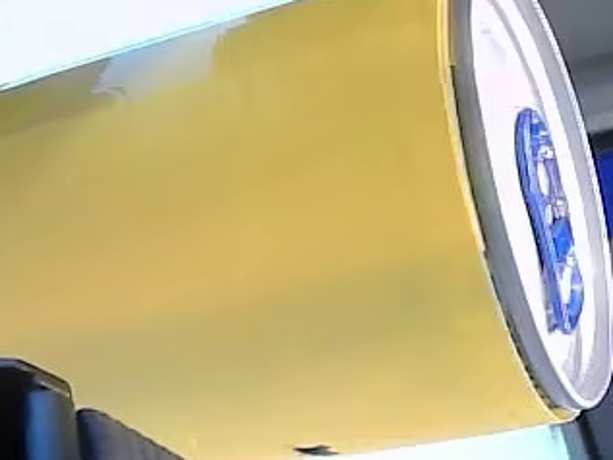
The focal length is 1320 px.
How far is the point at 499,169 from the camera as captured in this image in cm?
13.4

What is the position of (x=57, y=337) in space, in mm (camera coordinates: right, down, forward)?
(-27, 12, 143)

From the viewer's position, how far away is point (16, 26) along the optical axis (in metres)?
0.296

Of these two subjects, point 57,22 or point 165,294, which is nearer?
point 165,294

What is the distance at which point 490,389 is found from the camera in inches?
5.56

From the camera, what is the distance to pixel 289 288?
0.137m

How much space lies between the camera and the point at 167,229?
5.50 inches

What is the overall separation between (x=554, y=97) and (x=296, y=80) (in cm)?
4.3

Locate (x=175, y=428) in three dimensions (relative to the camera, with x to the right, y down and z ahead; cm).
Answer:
(-1.5, 2.2, 14.7)

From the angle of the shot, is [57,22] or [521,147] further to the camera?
[57,22]

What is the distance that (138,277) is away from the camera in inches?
5.53

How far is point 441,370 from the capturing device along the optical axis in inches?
5.49

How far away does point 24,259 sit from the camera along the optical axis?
14.4 centimetres

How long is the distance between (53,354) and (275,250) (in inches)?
1.10

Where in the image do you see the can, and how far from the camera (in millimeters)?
(223, 236), 138 millimeters

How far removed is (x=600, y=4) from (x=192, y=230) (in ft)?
8.137

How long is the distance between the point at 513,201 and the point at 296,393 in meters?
0.031
